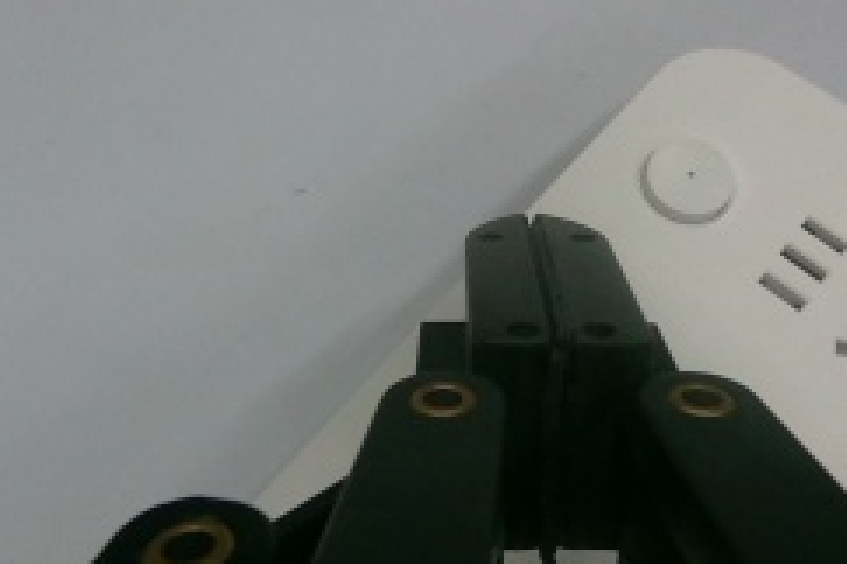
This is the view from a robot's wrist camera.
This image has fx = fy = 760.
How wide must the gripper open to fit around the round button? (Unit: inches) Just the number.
0.6

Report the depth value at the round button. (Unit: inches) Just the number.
5.0

